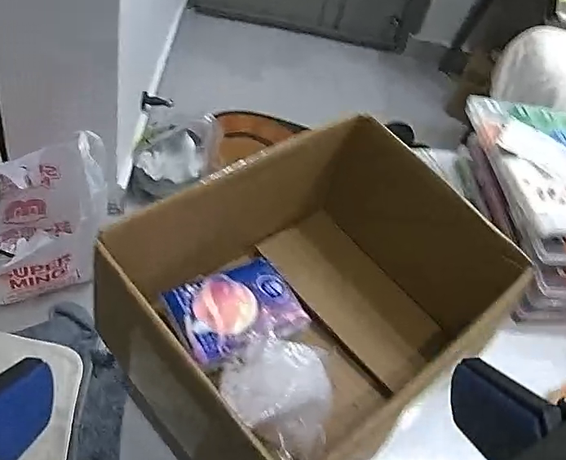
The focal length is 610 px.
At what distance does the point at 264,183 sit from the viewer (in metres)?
0.368

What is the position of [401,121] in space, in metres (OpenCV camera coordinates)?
(0.354, -0.321, 1.760)

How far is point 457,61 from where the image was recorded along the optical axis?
1931 millimetres

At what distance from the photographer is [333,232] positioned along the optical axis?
1.467ft

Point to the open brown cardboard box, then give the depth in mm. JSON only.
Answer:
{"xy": [310, 293], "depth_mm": 402}

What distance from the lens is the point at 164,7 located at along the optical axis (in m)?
1.468

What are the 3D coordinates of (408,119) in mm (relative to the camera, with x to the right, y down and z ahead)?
(376, -329, 1772)

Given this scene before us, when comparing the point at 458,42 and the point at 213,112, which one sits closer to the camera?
the point at 213,112

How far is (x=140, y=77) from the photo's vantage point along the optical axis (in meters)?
1.332

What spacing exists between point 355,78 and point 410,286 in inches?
60.09

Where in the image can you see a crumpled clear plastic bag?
(276,391)

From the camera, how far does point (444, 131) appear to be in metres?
1.765

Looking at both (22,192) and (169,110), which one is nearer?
(22,192)

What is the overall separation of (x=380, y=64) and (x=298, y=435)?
5.824 ft

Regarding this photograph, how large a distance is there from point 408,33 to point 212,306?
1811mm

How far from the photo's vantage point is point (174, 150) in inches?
51.43

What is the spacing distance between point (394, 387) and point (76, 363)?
835 millimetres

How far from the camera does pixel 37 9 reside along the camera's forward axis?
0.936 metres

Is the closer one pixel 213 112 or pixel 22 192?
pixel 22 192
